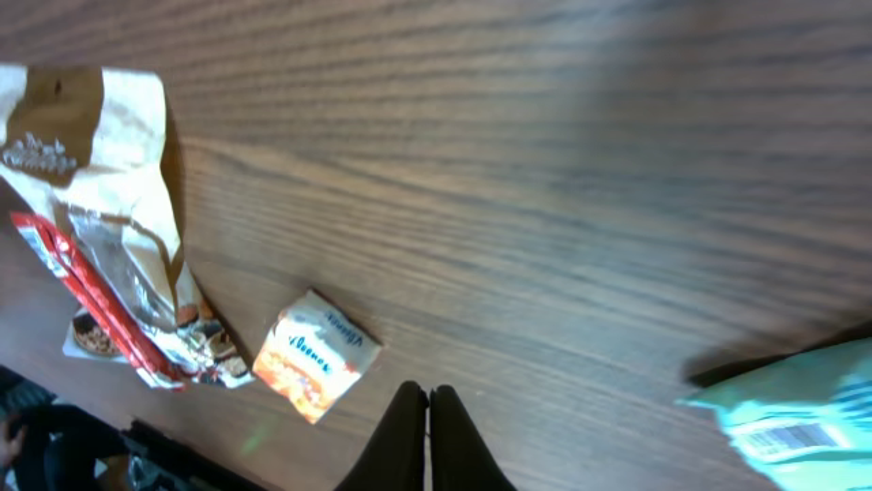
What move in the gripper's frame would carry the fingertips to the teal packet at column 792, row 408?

right: 11.0cm; down: 3.0cm; forward: 2.9cm

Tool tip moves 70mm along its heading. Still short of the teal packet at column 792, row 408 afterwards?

no

